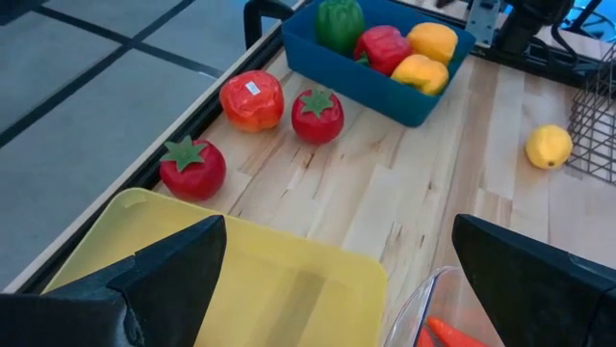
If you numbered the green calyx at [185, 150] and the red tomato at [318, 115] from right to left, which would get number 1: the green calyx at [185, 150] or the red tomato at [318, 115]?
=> The red tomato
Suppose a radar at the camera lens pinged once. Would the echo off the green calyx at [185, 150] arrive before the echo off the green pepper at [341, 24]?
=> Yes
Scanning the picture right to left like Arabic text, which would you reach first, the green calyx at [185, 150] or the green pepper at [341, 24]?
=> The green pepper
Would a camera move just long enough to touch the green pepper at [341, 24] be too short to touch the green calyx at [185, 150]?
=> No
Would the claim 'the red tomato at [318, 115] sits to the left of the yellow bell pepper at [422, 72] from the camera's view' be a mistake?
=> No
